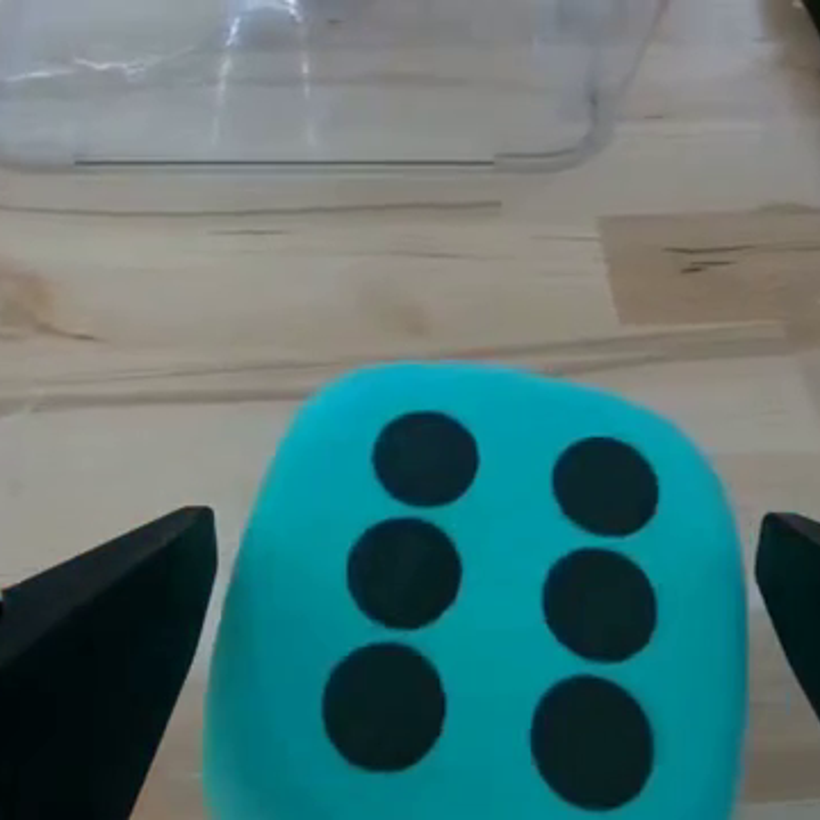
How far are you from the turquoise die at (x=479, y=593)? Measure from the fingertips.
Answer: 1.0cm
